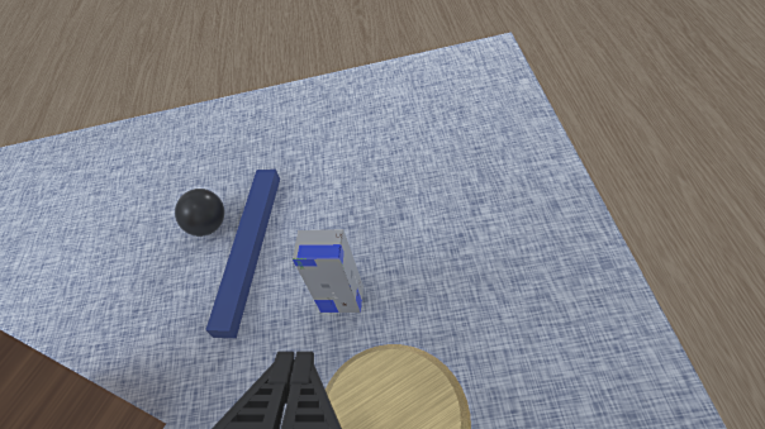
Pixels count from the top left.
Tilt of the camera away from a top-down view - 38°
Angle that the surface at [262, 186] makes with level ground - 1°
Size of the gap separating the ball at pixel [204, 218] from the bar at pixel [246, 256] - 1.6 cm
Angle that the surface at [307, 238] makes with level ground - 0°
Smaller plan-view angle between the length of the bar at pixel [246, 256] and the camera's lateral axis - 85°
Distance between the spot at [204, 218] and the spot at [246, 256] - 5.1 cm
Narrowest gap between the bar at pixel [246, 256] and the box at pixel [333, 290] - 6.3 cm
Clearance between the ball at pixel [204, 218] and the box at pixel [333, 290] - 11.2 cm
